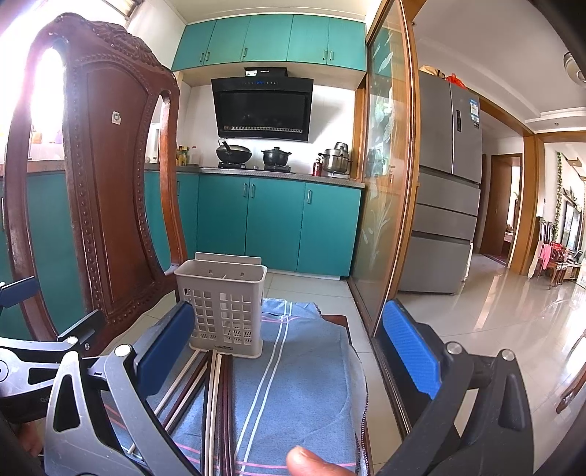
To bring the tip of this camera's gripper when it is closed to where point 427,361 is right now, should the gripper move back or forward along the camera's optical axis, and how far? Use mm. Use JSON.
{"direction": "back", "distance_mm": 67}

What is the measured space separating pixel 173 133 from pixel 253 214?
4.221ft

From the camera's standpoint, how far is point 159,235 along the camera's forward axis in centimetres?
124.4

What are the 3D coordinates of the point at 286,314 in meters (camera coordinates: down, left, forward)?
(0.174, 0.008, 0.489)

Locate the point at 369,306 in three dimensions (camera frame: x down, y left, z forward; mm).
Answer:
(399, -465, 1213)

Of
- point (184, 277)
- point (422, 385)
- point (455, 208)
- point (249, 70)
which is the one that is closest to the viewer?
point (422, 385)

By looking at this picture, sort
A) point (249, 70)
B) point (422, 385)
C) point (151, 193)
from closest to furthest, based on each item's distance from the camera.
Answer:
point (422, 385) < point (151, 193) < point (249, 70)

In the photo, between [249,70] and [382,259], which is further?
[249,70]

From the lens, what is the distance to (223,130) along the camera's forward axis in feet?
6.580

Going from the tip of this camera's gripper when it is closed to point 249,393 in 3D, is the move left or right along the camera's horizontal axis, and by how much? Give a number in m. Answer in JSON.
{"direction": "left", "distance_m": 0.061}

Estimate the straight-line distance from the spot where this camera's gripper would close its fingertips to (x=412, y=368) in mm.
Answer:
78

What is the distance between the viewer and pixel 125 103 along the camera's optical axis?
280 millimetres

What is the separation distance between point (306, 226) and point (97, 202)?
1.535 meters

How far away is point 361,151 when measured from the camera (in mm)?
1829

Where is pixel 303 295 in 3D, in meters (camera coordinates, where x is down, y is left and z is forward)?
(0.405, -0.099, 1.539)

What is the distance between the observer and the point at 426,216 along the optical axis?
149.3 cm

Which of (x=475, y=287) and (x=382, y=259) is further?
(x=475, y=287)

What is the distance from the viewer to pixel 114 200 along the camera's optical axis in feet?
0.969

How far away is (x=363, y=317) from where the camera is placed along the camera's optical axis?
125.7cm

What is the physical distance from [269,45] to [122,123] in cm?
190.4

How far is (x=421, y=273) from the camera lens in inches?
62.34

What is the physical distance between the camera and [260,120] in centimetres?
191.5

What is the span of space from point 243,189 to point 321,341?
1484 millimetres

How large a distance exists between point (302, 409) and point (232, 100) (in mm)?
2209

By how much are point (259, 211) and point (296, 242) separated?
38.1cm

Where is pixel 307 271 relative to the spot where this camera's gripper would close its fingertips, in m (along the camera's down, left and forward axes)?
(0.239, -0.143, 1.687)

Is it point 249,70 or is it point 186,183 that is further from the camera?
point 249,70
